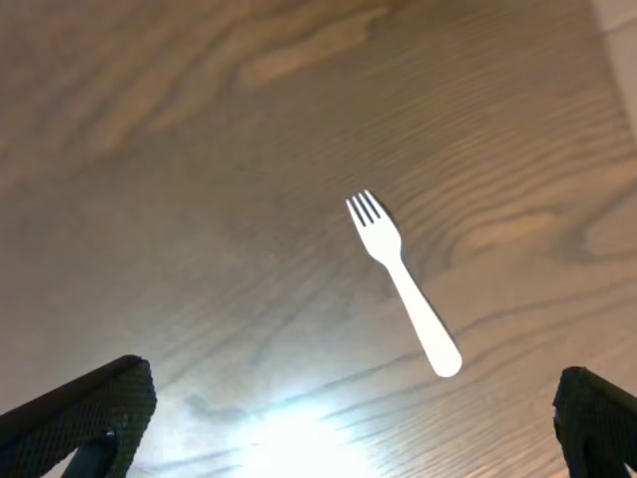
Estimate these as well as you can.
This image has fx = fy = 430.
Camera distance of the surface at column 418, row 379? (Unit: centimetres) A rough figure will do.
33 centimetres.
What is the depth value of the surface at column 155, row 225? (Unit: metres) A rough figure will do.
0.30 metres.
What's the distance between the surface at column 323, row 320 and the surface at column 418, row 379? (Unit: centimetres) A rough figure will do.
9 centimetres.
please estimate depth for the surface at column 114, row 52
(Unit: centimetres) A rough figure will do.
28 centimetres.
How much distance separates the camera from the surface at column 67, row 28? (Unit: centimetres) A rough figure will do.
28 centimetres.
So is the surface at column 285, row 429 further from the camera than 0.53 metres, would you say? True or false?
False.
